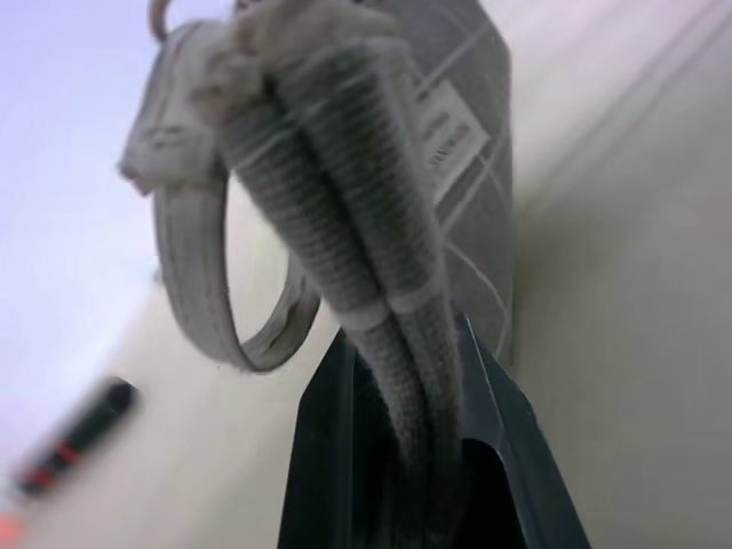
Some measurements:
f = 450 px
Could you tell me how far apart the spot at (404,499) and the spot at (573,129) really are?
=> 0.212 metres
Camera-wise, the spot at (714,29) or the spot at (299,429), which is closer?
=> The spot at (299,429)
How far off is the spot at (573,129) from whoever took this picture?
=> 0.220 metres
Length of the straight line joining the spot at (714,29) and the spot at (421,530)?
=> 0.247 metres
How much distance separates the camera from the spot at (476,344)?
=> 0.072 metres
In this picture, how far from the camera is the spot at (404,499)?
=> 0.061 metres
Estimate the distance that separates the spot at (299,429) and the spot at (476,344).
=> 0.031 metres
